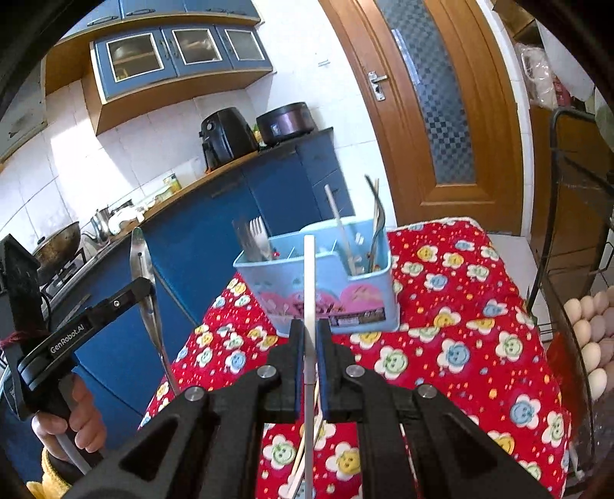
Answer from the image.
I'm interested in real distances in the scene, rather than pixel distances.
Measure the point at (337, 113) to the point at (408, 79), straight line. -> about 49.2 centimeters
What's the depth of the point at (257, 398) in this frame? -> about 6.7 centimeters
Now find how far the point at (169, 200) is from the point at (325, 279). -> about 57.7 centimeters
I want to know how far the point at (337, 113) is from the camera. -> about 120.3 centimeters
